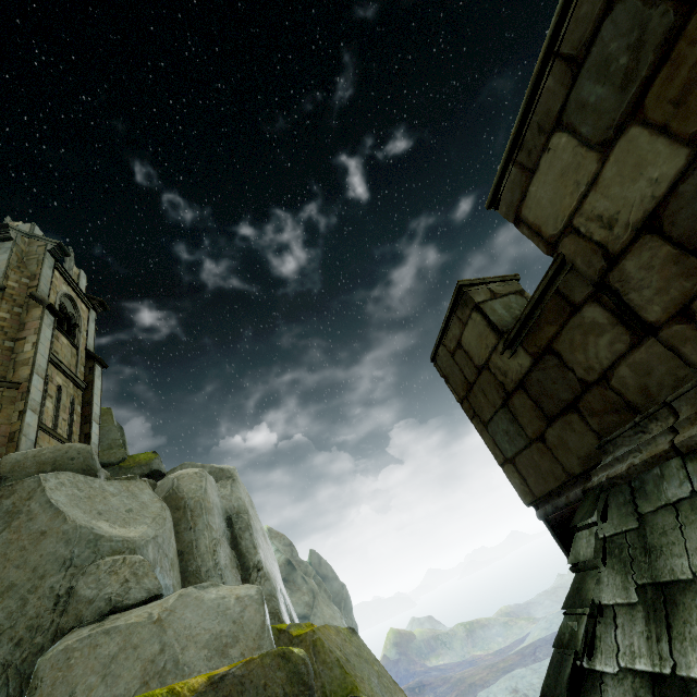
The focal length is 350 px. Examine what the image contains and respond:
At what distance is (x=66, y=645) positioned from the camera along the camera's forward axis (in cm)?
655

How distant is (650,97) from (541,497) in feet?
9.97

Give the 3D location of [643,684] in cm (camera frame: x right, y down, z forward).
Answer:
(141, 161, 167)

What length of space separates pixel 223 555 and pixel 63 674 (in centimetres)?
757

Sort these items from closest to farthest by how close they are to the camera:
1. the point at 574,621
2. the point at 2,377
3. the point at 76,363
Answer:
the point at 574,621 < the point at 2,377 < the point at 76,363

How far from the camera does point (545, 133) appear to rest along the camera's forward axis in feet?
7.30

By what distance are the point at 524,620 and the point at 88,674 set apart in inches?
3263

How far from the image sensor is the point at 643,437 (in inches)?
82.7

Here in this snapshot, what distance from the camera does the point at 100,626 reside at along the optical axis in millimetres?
6879

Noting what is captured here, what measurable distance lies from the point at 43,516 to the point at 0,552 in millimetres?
934

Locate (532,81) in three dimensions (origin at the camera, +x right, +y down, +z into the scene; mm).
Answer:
(1167, -1701, 2217)

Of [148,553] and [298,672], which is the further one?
[148,553]

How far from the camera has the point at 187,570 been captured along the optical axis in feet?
39.3

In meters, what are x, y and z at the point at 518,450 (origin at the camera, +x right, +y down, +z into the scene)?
(1.64, 0.98, 3.36)

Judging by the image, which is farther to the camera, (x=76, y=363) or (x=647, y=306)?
(x=76, y=363)

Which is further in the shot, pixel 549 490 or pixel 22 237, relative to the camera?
pixel 22 237

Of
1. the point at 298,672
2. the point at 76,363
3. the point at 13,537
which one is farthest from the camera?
the point at 76,363

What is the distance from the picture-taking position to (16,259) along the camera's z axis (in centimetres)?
1692

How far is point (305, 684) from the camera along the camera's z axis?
12.5 ft

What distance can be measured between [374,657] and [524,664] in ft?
165

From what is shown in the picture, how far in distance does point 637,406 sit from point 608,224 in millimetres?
1116

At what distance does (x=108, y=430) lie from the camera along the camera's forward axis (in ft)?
67.8

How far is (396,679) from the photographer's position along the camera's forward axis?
199 ft
